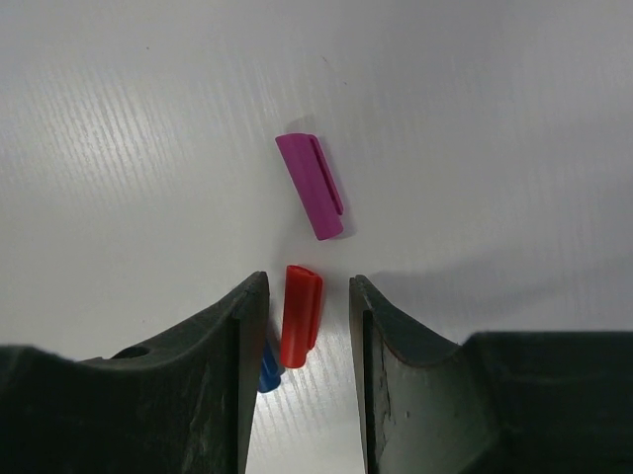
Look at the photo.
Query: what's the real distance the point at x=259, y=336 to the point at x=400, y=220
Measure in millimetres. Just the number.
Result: 68
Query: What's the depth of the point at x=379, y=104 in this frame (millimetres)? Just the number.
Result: 145
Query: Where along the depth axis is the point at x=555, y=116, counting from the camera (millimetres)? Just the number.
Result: 139
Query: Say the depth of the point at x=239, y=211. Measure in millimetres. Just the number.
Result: 158
